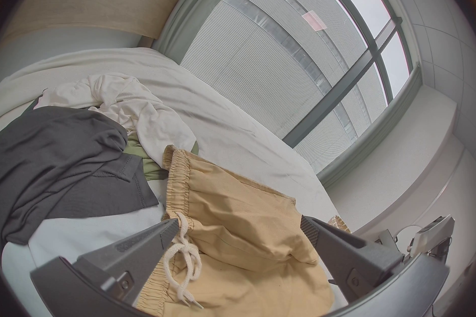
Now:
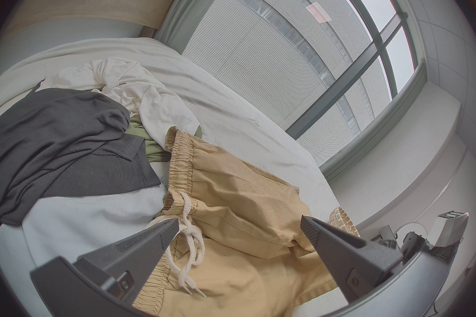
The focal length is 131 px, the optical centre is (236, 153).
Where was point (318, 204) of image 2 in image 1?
[315, 214]
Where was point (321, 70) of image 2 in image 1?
[317, 77]
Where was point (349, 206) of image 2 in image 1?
[347, 212]
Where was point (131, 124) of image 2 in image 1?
[129, 143]
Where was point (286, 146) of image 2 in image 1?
[282, 156]
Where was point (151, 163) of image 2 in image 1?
[149, 182]
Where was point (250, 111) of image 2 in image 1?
[247, 121]
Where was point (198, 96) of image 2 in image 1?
[195, 109]
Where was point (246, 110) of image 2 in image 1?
[243, 121]
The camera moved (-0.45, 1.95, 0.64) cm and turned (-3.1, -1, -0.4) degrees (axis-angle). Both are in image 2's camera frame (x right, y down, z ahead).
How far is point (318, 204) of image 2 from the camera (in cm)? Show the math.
Match in image 1: (315, 214)
Lens distortion: too large to triangulate
Depth by eye ≈ 53.1 cm
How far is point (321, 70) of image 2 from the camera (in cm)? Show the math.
Match in image 1: (317, 77)
Lens distortion: too large to triangulate
Depth by eye ≈ 100.1 cm
